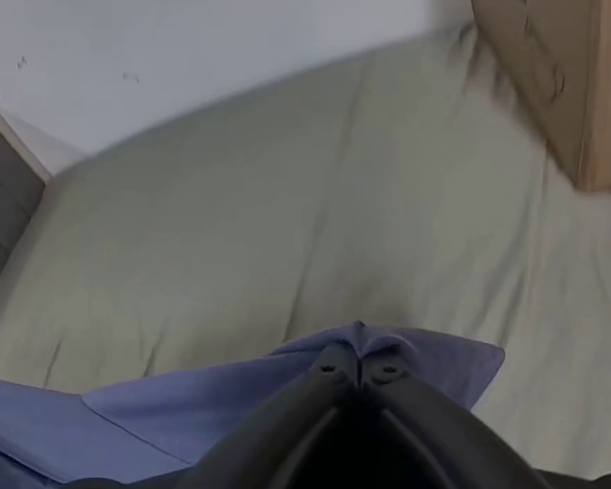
<question>Which is the closer of the two, the spot at pixel (425, 111) or the spot at pixel (331, 76)?
A) the spot at pixel (331, 76) B) the spot at pixel (425, 111)</question>
<answer>B</answer>
<question>Tell me the distance between the camera and the spot at pixel (292, 272).
A) 106.0 centimeters B) 55.9 centimeters</question>
<answer>B</answer>
<question>Let me know the depth of the spot at pixel (577, 441).
A) 41.3 centimeters B) 29.3 centimeters C) 20.8 centimeters</question>
<answer>B</answer>
<question>Depth reading at the spot at pixel (539, 44)?
A) 6.3 centimeters B) 42.4 centimeters C) 22.4 centimeters D) 11.9 centimeters</question>
<answer>B</answer>
<question>In the actual world, the spot at pixel (76, 277) is how far from the spot at pixel (489, 78)?
A) 61.0 centimeters B) 230.0 centimeters C) 95.0 centimeters D) 147.8 centimeters</question>
<answer>C</answer>
<question>Do you think the spot at pixel (489, 78) or the spot at pixel (76, 277) is closer to the camera?
A) the spot at pixel (489, 78) B) the spot at pixel (76, 277)</question>
<answer>A</answer>
<question>Distance of the spot at pixel (292, 272) relative to the spot at pixel (539, 44)?
A) 25.1 centimeters B) 48.0 centimeters C) 91.8 centimeters</question>
<answer>B</answer>
